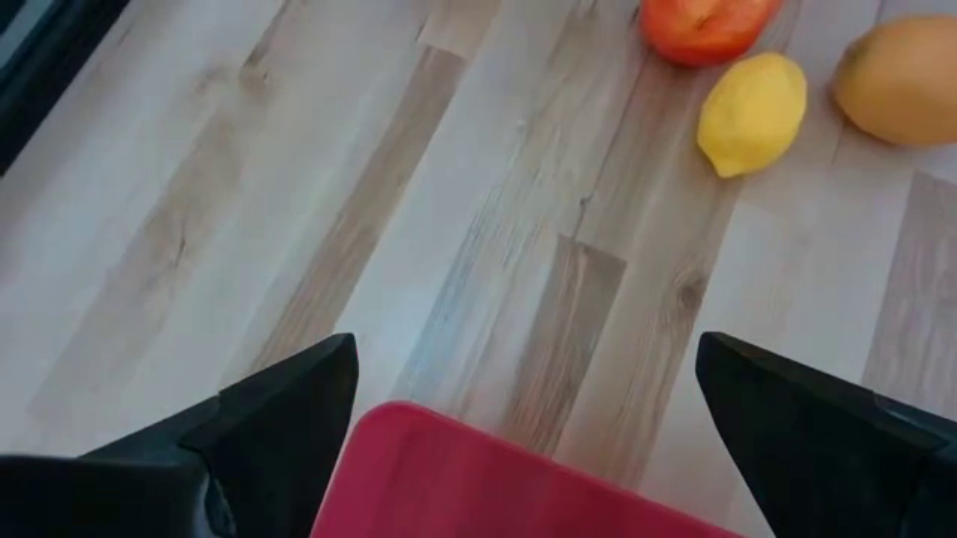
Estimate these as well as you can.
(1) If a tool sits on the right side of the lemon in the camera's view and pushes it sideways, will the lemon move away from the gripper?
Solution: no
(2) From the camera's perspective, should a hand pushing the lemon sideways away from the gripper start on its left or right side?
Solution: left
(3) To extend this photo's scene beyond the red tomato at pixel x=699, y=32, continuing away from the gripper, should I add canvas on the right or left edge?
Solution: right
